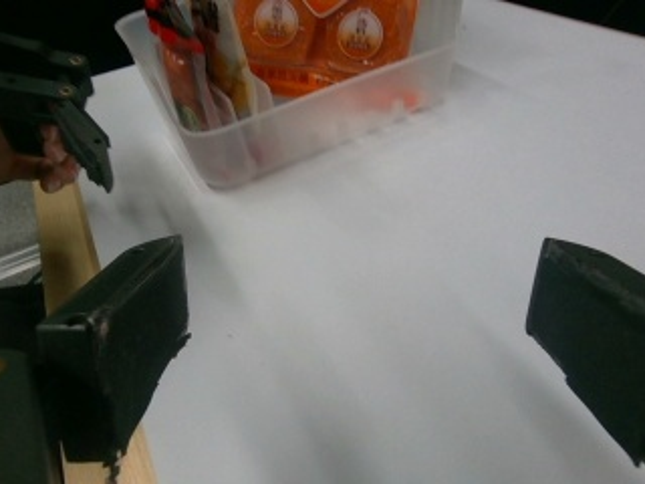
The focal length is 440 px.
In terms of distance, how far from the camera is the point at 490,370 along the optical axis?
0.19 meters

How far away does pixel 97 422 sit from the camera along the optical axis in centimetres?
6.2

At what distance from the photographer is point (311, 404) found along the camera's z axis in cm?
19.1

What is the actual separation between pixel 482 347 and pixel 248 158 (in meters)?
0.18

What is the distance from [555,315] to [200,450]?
0.508 feet

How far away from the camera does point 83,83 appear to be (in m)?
0.21

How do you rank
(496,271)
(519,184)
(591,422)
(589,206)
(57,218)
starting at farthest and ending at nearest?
(57,218) → (519,184) → (589,206) → (496,271) → (591,422)

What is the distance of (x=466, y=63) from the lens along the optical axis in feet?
1.36

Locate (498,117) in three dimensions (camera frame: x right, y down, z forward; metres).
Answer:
(0.136, -0.096, 0.340)

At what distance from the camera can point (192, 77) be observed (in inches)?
10.37

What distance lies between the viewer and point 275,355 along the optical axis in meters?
0.21

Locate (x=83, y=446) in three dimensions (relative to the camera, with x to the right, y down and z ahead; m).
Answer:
(-0.035, 0.030, 0.063)

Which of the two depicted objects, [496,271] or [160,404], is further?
[496,271]

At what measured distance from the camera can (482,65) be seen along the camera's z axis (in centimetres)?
40.8

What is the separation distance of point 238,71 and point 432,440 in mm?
229

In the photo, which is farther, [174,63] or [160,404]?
[174,63]

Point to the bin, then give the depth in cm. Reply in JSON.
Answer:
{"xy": [291, 126], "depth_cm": 29.3}

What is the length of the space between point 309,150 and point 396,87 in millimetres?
78
